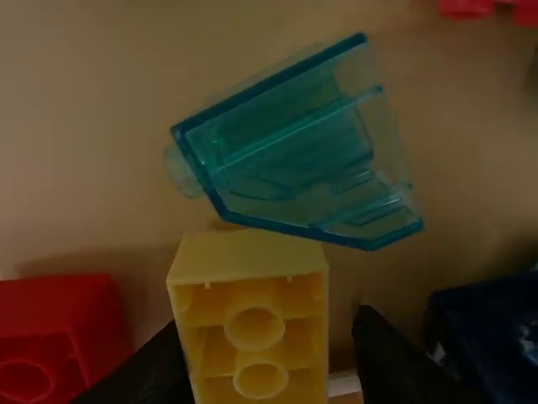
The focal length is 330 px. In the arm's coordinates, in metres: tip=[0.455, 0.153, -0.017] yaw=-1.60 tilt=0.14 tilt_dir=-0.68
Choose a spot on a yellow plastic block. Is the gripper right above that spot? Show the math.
Yellow plastic block: pixel (254, 316)
Going straight down, the gripper lands at: (277, 324)
Gap right in the picture ≈ -0.006 m
Gap up in the picture ≈ 0.016 m
Picture right, in the arm's axes = (cos(yaw), sin(yaw)) = (cos(-1.60), sin(-1.60)) = (-0.029, -1.000)
Picture up, in the arm's axes = (-sin(yaw), cos(yaw)) = (1.000, -0.029)
Move = gap right × picture right + gap up × picture up = -0.006 × (-0.029, -1.000) + 0.016 × (1.000, -0.029) = (0.016, 0.006) m
New position = tip + move = (0.455, 0.153) + (0.016, 0.006) = (0.471, 0.159) m
Length of the move = √(0.016² + 0.006²) = 0.017 m
Lined up (within 0.02 m)? 0.017 < 0.02, so yes
